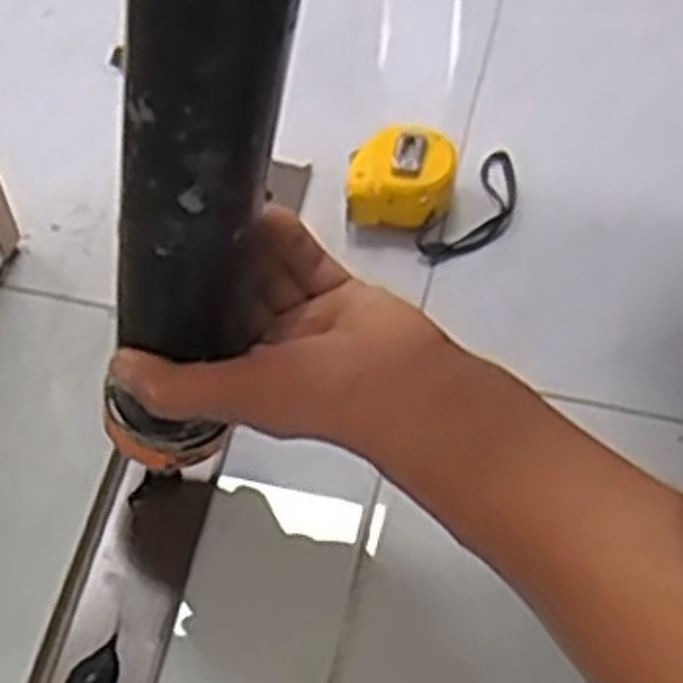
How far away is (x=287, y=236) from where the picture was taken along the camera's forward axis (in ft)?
1.560

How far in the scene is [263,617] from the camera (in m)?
0.559

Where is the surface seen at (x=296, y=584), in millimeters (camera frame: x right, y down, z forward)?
(-22, 122, 569)

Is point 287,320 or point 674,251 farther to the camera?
point 674,251

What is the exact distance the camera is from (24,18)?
0.832 metres

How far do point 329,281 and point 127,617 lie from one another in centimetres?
19.9

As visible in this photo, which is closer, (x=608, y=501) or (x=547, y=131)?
(x=608, y=501)

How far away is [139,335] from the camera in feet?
1.536

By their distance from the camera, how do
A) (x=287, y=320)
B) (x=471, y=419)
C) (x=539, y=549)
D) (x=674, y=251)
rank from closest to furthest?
(x=539, y=549)
(x=471, y=419)
(x=287, y=320)
(x=674, y=251)

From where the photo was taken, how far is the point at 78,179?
0.733m

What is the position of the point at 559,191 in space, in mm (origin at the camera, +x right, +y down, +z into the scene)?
(143, -98, 729)

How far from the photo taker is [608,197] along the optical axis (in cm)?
72.8

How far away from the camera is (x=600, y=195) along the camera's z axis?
72.9 centimetres

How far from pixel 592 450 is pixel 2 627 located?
0.322 m

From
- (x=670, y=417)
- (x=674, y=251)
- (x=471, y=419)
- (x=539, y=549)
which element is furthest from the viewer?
(x=674, y=251)

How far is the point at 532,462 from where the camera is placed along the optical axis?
0.394 meters

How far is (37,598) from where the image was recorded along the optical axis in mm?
572

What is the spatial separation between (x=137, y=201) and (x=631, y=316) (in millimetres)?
367

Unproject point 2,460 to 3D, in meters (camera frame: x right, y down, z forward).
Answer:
(-0.181, 0.063, 0.612)

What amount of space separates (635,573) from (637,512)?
0.024 m

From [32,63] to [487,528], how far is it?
0.561 metres

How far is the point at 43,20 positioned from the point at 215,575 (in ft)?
1.528

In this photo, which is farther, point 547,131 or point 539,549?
point 547,131
